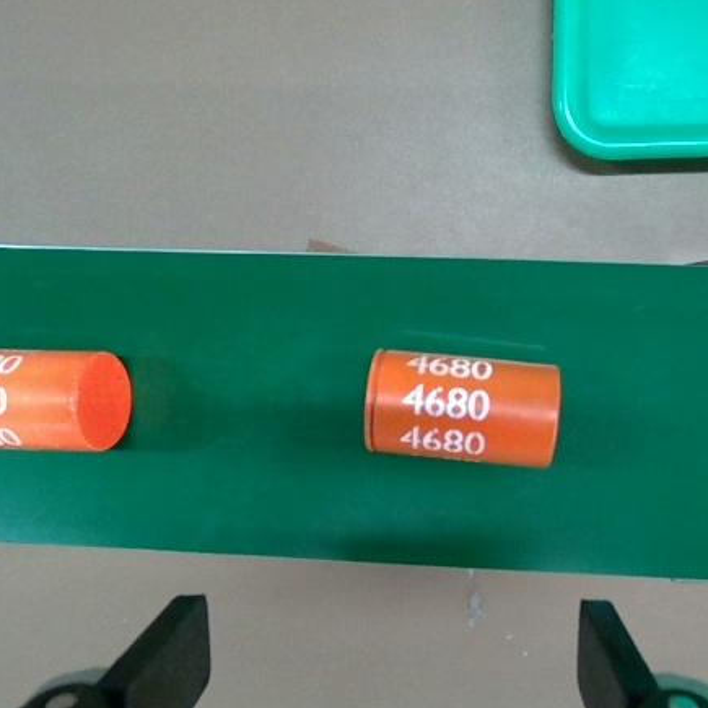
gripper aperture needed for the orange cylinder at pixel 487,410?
43 mm
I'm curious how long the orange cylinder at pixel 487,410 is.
78 mm
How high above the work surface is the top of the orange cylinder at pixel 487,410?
113 mm
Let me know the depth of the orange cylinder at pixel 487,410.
255 mm
